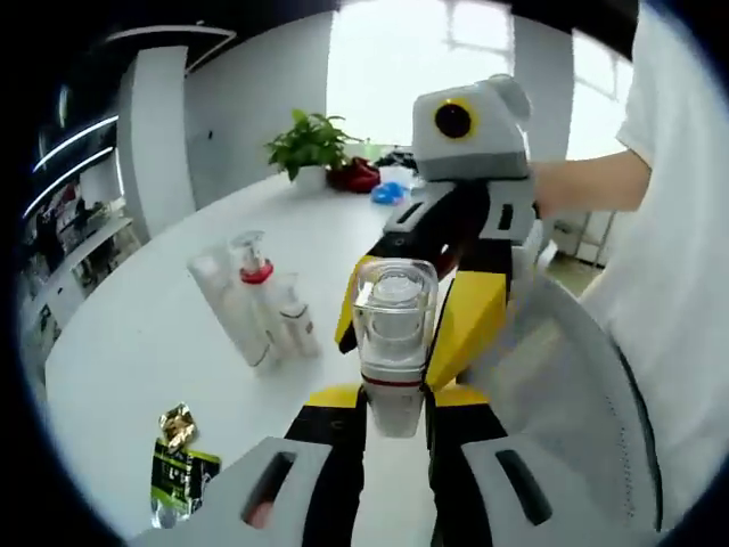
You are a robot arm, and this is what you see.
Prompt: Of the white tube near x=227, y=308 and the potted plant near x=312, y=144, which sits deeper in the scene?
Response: potted plant

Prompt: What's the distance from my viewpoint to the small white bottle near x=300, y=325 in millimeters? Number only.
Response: 261

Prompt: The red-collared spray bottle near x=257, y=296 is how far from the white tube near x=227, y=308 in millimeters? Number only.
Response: 51

